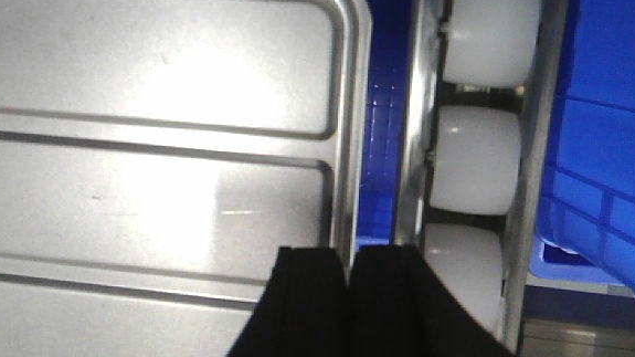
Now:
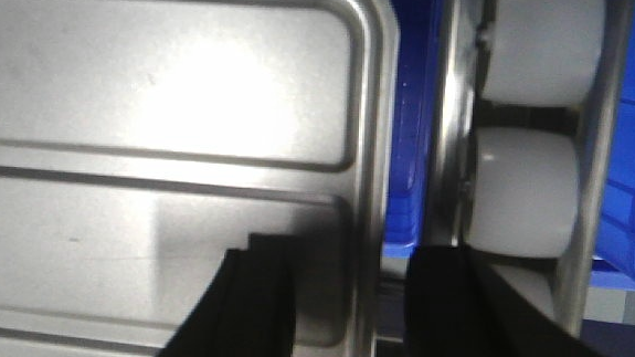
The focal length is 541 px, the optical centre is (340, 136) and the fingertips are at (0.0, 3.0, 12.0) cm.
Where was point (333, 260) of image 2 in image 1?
[317, 216]
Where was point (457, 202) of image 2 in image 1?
[423, 170]
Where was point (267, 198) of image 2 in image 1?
[262, 162]
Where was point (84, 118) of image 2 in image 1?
[107, 93]
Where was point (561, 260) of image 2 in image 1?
[508, 217]
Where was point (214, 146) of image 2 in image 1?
[218, 121]
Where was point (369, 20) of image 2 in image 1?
[347, 11]
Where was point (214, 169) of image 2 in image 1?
[217, 137]
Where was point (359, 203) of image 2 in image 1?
[339, 166]
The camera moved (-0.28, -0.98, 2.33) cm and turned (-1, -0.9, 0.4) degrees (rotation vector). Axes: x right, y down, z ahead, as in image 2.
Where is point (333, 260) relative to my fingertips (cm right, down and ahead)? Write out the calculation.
Match in image 1: (317, 216)
Lens distortion: small
With the camera's turn undone = (317, 216) rotated by (1, 0.9, -0.4) degrees = (326, 206)
Parallax in y = 206 − 260 = -54 px
Pixels from centre = 206 − 136 = 70 px
Depth = (focal length × move down − pixels from centre × move ahead) / parallax = (541 × (-0.98) − 70 × 2.33) / (-54) = (-530.18 − 163.1) / (-54) = -693.28 / (-54) = 12.8 cm
Right of the camera = (x − centre x) × depth / focal length = (333 − 340) × 12.8 / 541 = -0.2 cm
Down from the camera = (y − centre y) × depth / focal length = (260 − 136) × 12.8 / 541 = 2.9 cm
From the fingertips = (right, down, depth) − fingertips = (-0.2, 2.9, 12.8) − (0.0, 3.0, 12.0) = (-0.2, -0.1, 0.8) cm
Between the fingers? maybe
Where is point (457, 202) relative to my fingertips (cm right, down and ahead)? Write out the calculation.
Match in image 1: (423, 170)
Lens distortion: small
With the camera's turn undone = (423, 170) rotated by (1, 0.9, -0.4) degrees = (432, 160)
Parallax in y = 160 − 202 = -42 px
Pixels from centre = 160 − 136 = 24 px
Depth = (focal length × move down − pixels from centre × move ahead) / parallax = (541 × (-0.98) − 24 × 2.33) / (-42) = (-530.18 − 55.92) / (-42) = -586.1 / (-42) = 14.0 cm
Right of the camera = (x − centre x) × depth / focal length = (457 − 340) × 14.0 / 541 = 3.0 cm
Down from the camera = (y − centre y) × depth / focal length = (202 − 136) × 14.0 / 541 = 1.7 cm
From the fingertips = (right, down, depth) − fingertips = (3.0, 1.7, 14.0) − (0.0, 3.0, 12.0) = (3.0, -1.3, 2.0) cm
Between the fingers? no
